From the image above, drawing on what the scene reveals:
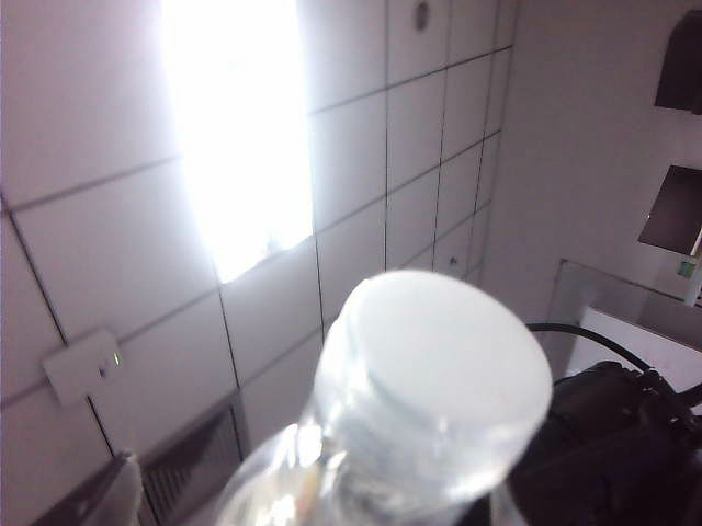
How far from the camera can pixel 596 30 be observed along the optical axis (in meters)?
3.10

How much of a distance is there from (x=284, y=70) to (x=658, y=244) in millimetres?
2632

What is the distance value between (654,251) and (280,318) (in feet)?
8.17

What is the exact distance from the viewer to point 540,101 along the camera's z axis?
3470 mm

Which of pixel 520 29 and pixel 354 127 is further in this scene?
pixel 520 29

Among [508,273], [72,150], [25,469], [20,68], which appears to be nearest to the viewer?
[20,68]

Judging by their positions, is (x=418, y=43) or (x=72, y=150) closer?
(x=72, y=150)

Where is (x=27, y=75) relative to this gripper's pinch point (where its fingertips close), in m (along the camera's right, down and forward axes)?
(-0.868, -0.534, 1.232)

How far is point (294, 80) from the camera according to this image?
206.9 cm

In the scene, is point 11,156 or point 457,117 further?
point 457,117

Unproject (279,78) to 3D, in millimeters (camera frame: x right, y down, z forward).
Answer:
(-313, -735, 2006)

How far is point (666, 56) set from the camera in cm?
289.0

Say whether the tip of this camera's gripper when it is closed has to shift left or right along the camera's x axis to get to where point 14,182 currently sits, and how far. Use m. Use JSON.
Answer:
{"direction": "left", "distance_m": 0.941}

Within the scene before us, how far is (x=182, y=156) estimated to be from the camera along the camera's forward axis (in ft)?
5.80

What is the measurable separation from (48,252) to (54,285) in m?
0.11

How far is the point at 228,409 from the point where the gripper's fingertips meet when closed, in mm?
2507

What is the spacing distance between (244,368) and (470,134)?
2.17 m

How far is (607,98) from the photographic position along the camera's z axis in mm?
3185

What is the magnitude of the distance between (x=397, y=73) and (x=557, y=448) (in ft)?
8.67

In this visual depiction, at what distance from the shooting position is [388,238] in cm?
306.4

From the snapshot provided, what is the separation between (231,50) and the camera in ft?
5.88

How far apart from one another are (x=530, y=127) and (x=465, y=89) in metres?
0.68

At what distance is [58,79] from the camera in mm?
1389

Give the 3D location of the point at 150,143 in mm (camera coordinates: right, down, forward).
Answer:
(-685, -393, 1662)

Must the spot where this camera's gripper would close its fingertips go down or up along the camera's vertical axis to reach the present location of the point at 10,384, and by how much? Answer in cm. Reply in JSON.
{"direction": "down", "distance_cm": 34.3}

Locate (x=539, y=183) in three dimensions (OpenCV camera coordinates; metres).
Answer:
(1.332, -0.571, 3.667)

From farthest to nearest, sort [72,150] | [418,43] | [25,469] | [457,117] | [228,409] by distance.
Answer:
1. [457,117]
2. [418,43]
3. [228,409]
4. [25,469]
5. [72,150]
